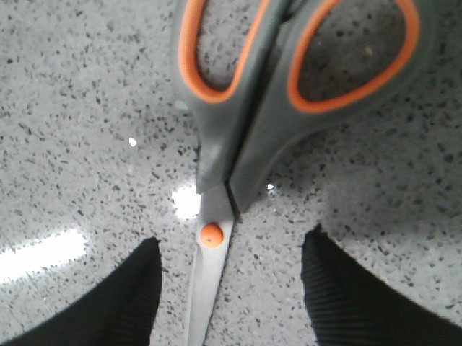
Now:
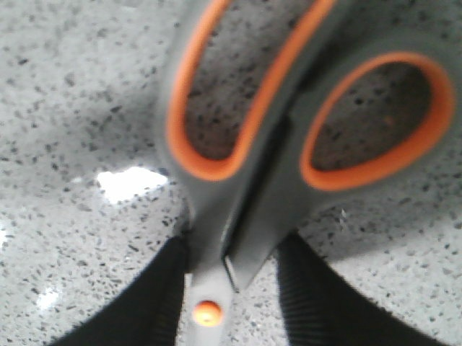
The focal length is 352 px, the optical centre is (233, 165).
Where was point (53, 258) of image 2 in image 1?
[94, 182]
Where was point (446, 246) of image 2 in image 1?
[438, 181]
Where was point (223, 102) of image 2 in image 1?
[224, 39]
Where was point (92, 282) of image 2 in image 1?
[123, 207]
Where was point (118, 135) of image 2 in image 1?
[144, 73]
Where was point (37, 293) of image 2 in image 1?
[82, 214]
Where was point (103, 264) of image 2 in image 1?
[132, 189]
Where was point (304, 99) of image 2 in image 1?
[285, 27]
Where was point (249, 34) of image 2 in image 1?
out of view
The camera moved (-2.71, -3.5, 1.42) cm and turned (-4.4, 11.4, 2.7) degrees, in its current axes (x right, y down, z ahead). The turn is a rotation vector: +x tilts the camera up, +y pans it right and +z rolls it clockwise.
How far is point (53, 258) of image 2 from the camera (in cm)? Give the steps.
In image 1: (94, 182)
Lens distortion: small
Without the rotation = (94, 182) rotated by (4.4, -11.4, -2.7) degrees = (6, 164)
Shift in y = 164 - 258 = -94 px
Pixels from centre = 164 - 165 = -1 px
Depth = (focal length * move down - pixels from centre * move ahead) / shift = (352 * (-3.5) - (-1) * 1.42) / (-94) = (-1232 - (-1.42)) / (-94) = -1230.58 / (-94) = 13.1 cm
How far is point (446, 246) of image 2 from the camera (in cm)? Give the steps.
In image 1: (438, 181)
Lens distortion: small
Without the rotation = (438, 181) rotated by (4.4, -11.4, -2.7) degrees = (353, 146)
Shift in y = 146 - 246 = -100 px
Pixels from centre = 146 - 165 = -19 px
Depth = (focal length * move down - pixels from centre * move ahead) / shift = (352 * (-3.5) - (-19) * 1.42) / (-100) = (-1232 - (-26.98)) / (-100) = -1205.02 / (-100) = 12.1 cm
